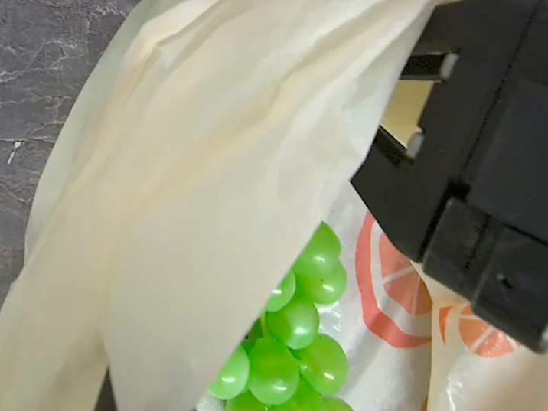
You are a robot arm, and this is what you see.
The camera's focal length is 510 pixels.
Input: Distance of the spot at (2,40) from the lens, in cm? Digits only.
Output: 17.5
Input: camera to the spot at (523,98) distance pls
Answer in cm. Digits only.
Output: 12.8
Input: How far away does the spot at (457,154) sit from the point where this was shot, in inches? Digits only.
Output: 5.4
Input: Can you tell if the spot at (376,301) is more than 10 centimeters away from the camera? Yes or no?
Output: Yes.
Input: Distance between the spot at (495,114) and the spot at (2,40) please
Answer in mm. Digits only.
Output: 162
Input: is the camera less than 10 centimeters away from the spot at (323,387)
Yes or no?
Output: No.
